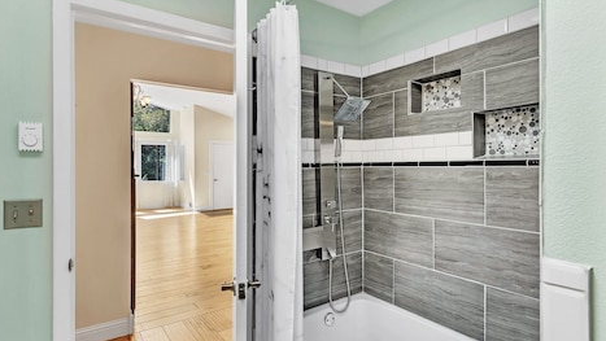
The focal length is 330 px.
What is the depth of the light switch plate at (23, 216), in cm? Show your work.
Edges: (2, 214), (43, 214)
Physical span ≈ 15.6 cm
Span in pixels = 43 - 2 = 41 px
Depth = focal length * physical span / span in pixels = 330 * 15.6 / 41 = 125.6 cm
